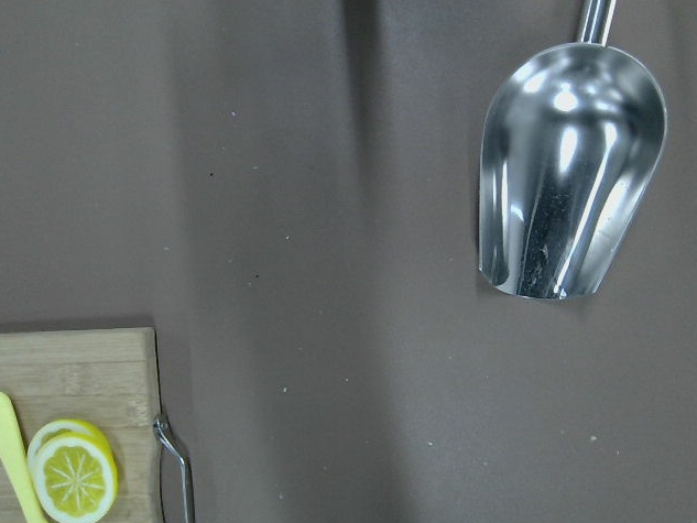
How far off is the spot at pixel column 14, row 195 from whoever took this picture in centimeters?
36.6 centimeters
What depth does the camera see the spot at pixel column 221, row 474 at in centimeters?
35.5 centimeters
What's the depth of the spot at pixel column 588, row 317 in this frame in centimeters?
32.4 centimeters
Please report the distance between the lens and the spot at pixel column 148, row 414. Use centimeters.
34.2 centimeters
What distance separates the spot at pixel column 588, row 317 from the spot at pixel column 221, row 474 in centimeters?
26.7 centimeters
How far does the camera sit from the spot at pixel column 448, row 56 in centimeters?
32.9 centimeters
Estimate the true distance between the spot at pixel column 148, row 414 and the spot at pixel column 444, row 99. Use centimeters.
28.6 centimeters
